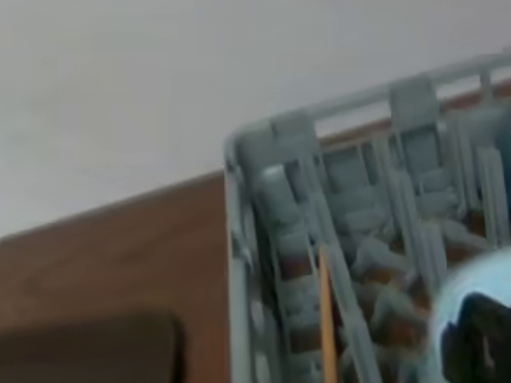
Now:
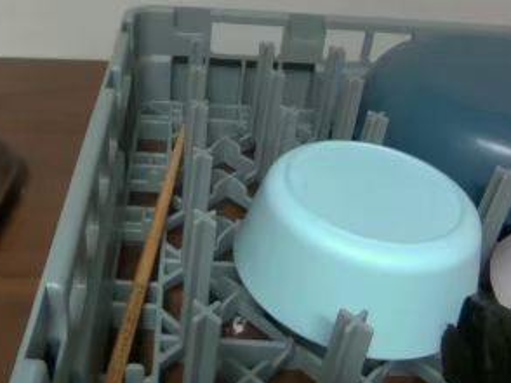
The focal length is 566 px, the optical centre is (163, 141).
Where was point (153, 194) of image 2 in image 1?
[315, 333]
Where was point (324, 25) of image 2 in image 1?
[430, 84]
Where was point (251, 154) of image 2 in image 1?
[400, 246]
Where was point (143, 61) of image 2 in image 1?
[257, 182]
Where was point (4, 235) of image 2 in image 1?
out of view
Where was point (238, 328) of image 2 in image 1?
out of view
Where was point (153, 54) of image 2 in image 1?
[265, 169]
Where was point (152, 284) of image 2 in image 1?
out of view
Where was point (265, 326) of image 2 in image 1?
out of view
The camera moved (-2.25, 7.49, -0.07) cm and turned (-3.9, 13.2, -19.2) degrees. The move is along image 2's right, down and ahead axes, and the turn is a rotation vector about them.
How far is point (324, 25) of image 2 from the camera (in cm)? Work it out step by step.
In image 1: (430, 84)
Lens distortion: small
Without the rotation = (430, 84) rotated by (3.9, -13.2, 19.2) degrees = (296, 115)
Shift in y = 115 - 25 = 90 px
Pixels from centre = 115 - 141 = -26 px
Depth = (focal length * move down - pixels from centre * move ahead) / shift = (566 * 7.49 - (-26) * (-0.07)) / 90 = (4239.34 - 1.82) / 90 = 4237.52 / 90 = 47.1 cm
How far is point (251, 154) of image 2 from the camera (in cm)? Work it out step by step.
In image 1: (400, 246)
Lens distortion: small
Without the rotation = (400, 246) rotated by (3.9, -13.2, 19.2) degrees = (221, 248)
Shift in y = 248 - 154 = 94 px
Pixels from centre = 248 - 141 = 107 px
Depth = (focal length * move down - pixels from centre * move ahead) / shift = (566 * 7.49 - 107 * (-0.07)) / 94 = (4239.34 - (-7.49)) / 94 = 4246.83 / 94 = 45.2 cm
